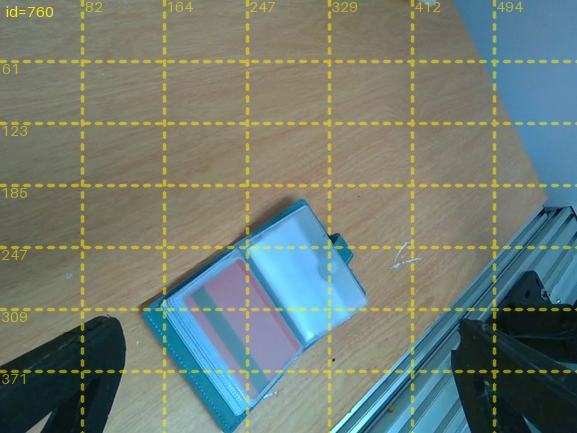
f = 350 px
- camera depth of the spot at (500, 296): 43.9 centimetres
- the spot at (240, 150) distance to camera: 30.3 centimetres
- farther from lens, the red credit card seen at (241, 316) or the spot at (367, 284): the spot at (367, 284)
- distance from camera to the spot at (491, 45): 57.8 centimetres
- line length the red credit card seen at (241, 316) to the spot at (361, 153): 21.7 centimetres
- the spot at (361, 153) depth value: 37.8 centimetres
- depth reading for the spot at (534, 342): 38.3 centimetres
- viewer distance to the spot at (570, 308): 37.1 centimetres
